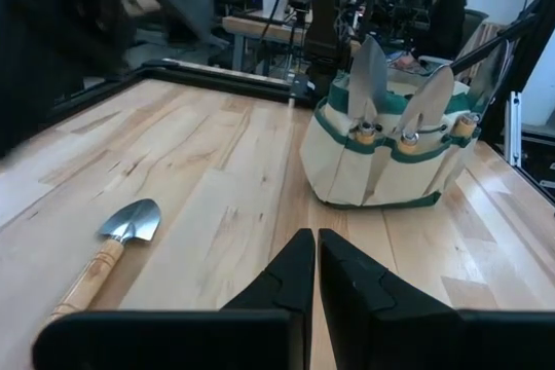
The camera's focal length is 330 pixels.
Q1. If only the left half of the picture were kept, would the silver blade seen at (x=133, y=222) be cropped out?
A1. no

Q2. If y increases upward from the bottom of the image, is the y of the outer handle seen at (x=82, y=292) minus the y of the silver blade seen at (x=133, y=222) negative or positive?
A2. negative

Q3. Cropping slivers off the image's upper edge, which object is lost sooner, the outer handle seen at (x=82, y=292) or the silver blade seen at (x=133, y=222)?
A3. the silver blade

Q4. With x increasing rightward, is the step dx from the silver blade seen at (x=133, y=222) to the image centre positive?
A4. yes

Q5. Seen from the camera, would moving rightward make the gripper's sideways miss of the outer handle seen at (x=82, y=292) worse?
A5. yes

